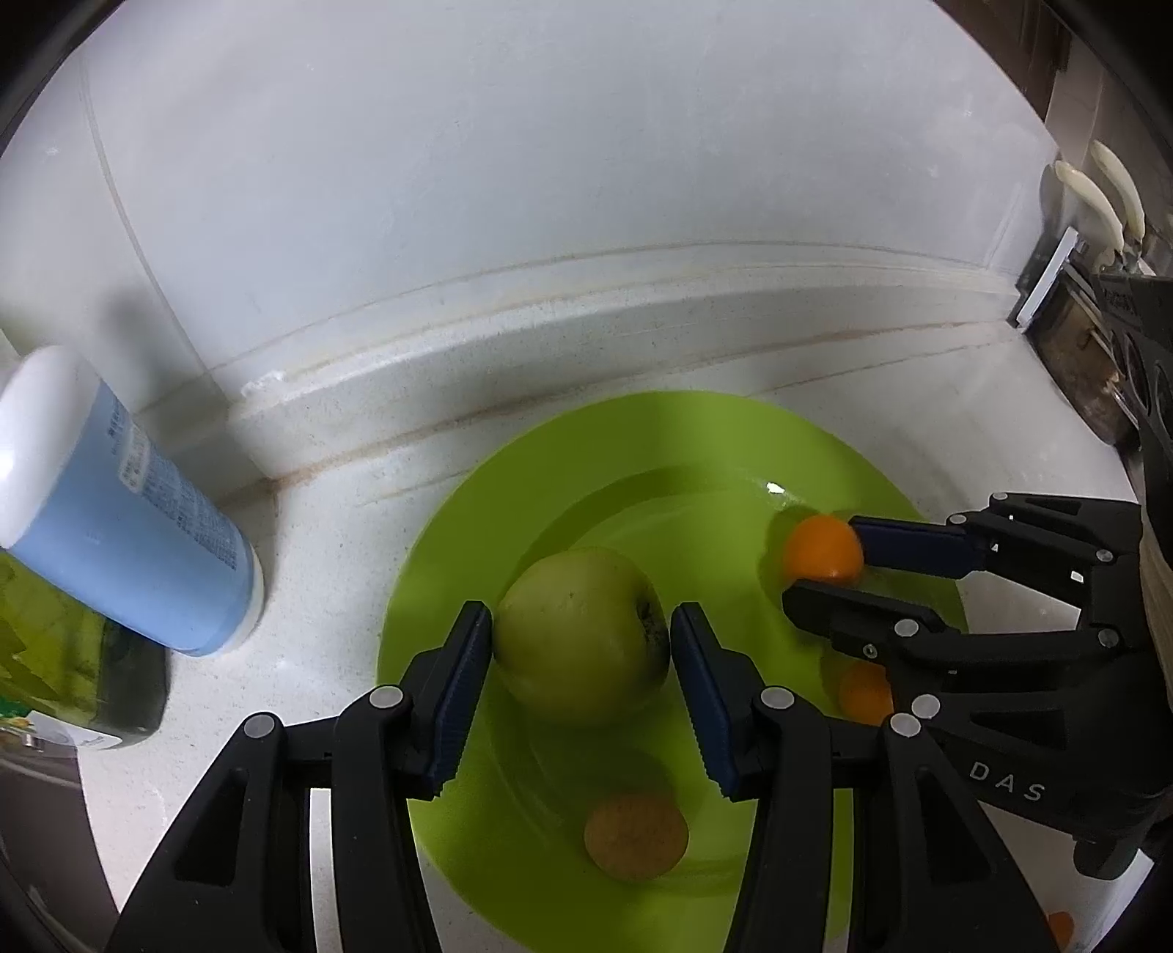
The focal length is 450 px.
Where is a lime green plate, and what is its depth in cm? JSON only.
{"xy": [477, 528], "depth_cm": 15.0}
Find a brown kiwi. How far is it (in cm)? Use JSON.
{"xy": [636, 836], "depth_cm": 9.4}
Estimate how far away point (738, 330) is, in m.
0.216
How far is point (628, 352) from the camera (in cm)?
20.4
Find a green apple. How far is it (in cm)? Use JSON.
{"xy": [580, 635], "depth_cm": 9.4}
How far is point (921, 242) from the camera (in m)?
0.214
